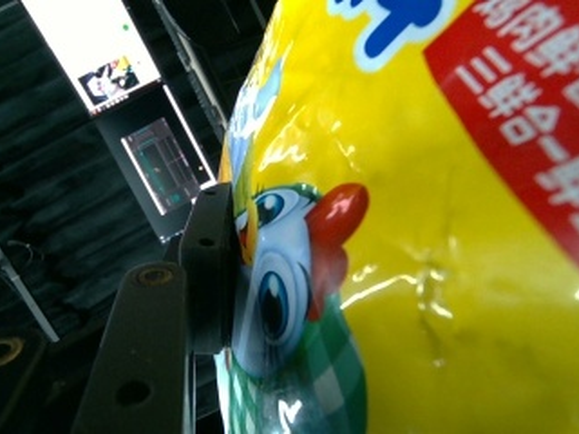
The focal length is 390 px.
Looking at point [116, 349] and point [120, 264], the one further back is point [120, 264].
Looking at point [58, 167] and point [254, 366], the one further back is point [58, 167].
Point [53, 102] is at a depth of 2.07 meters.
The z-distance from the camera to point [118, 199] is 2.17 meters.
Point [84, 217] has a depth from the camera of 2.16 meters.
